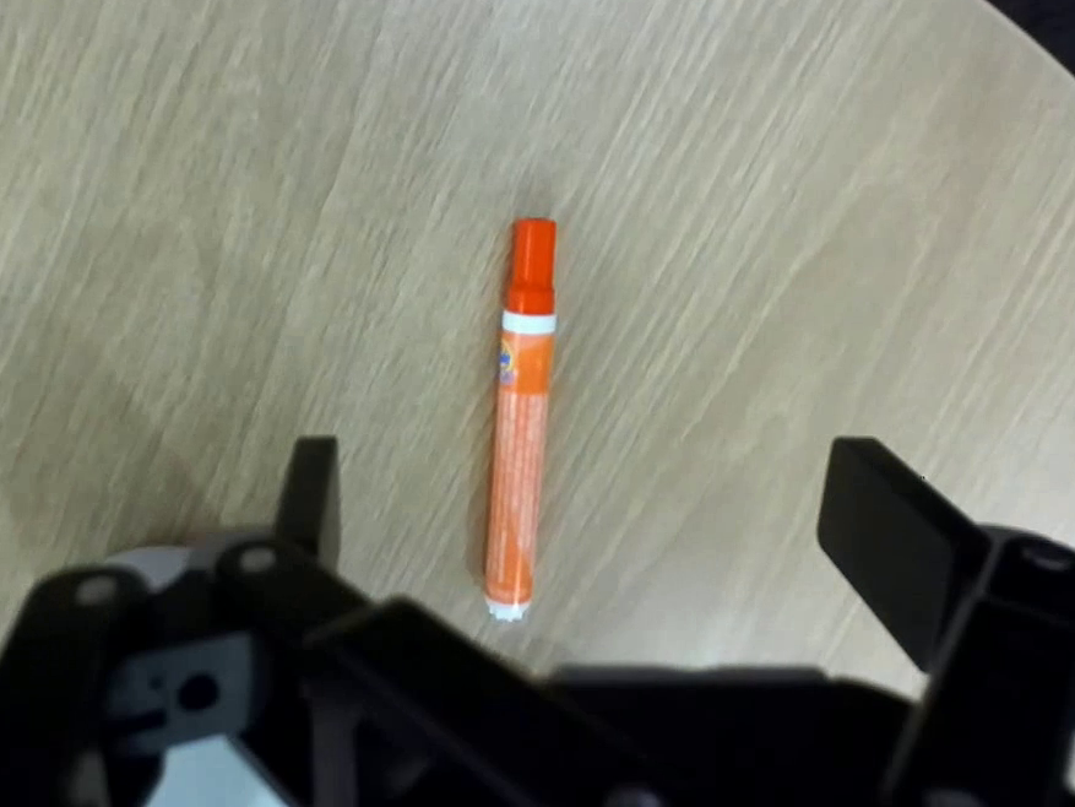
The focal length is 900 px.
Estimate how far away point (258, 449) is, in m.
0.285
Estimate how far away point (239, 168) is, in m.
0.261
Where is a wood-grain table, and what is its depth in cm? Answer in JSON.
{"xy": [108, 169], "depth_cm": 25.7}
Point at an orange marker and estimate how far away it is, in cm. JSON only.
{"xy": [520, 450], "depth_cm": 27.8}
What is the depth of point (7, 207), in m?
0.257
